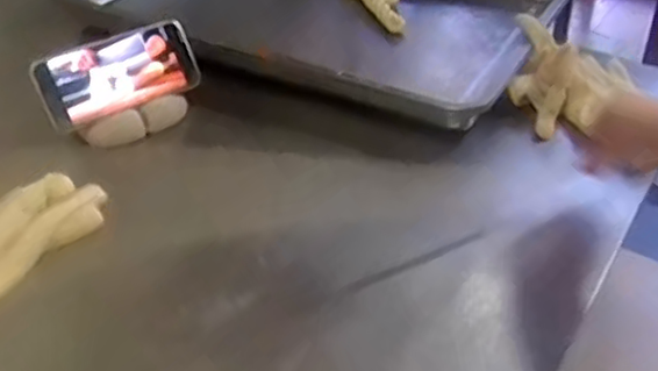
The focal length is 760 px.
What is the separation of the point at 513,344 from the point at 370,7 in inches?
22.17

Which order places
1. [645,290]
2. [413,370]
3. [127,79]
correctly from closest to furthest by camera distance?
[413,370] < [127,79] < [645,290]

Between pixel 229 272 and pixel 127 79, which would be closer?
pixel 229 272

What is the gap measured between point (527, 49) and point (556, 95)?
69 millimetres

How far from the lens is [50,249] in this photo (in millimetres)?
664

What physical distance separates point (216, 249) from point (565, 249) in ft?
0.991

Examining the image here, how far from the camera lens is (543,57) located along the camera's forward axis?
2.672 feet

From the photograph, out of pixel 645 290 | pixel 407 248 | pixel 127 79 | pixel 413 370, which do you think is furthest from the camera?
pixel 645 290

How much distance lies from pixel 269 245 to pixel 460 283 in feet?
0.543

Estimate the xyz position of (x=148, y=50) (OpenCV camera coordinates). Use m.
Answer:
(-0.190, -0.143, 0.818)

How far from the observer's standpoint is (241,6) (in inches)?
60.63

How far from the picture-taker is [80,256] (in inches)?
26.38

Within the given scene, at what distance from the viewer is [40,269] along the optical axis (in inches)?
25.88

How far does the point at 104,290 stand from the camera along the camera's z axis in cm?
66.5

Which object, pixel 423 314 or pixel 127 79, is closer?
pixel 423 314

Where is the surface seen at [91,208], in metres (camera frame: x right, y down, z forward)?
(-0.204, 0.019, 0.685)

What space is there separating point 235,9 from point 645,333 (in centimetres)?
99.6

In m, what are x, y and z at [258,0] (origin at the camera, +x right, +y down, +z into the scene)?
(-0.142, -0.376, 1.545)

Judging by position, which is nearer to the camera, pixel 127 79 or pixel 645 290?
pixel 127 79

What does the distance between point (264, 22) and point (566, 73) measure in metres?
0.896

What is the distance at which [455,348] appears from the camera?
0.573 meters

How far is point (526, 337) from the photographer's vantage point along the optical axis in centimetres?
58.1

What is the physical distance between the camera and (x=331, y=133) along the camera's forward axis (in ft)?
2.853
